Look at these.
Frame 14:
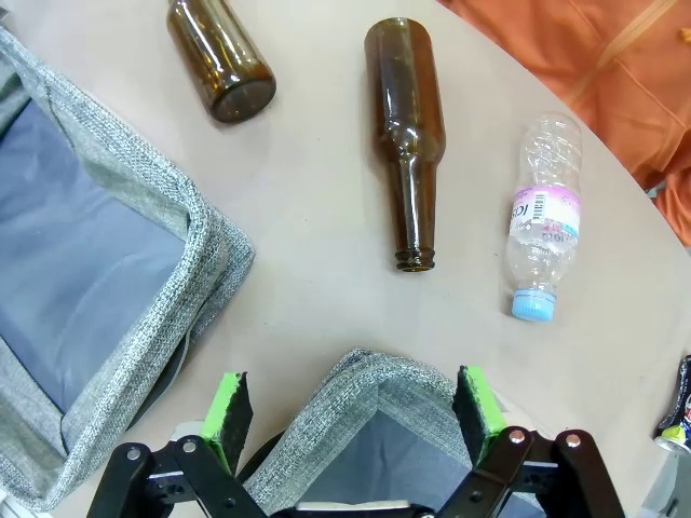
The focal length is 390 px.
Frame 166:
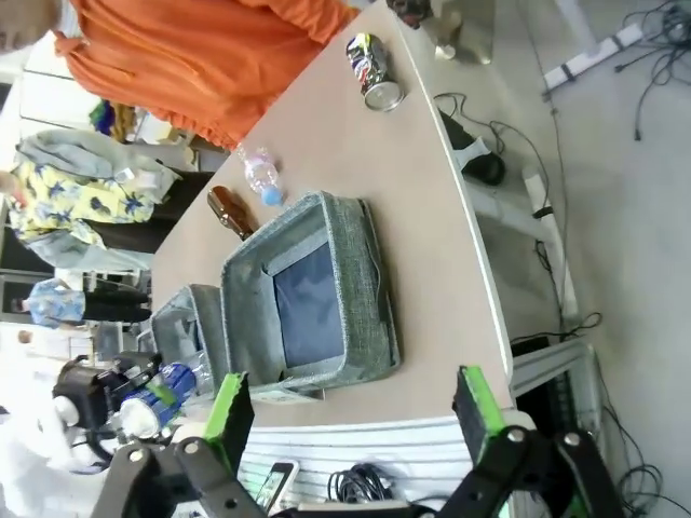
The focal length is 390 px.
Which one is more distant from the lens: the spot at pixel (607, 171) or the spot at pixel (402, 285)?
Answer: spot at pixel (607, 171)
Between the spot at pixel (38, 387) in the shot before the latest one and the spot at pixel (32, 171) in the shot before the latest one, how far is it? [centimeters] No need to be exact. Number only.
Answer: 17
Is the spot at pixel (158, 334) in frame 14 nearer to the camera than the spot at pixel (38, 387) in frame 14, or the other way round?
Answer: spot at pixel (158, 334) in frame 14
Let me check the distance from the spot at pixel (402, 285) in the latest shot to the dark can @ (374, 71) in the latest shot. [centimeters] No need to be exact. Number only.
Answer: 27
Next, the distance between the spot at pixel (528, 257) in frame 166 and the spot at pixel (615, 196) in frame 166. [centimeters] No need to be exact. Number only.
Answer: 34
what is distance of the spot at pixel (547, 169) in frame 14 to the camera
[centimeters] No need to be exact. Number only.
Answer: 26
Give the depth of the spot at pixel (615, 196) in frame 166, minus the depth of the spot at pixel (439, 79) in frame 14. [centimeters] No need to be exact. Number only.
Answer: 63
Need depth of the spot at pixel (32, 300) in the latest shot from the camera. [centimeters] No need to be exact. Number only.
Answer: 353
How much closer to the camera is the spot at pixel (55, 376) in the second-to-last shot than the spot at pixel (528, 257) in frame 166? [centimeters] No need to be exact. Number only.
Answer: 92
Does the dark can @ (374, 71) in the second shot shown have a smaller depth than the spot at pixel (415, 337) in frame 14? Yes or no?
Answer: no
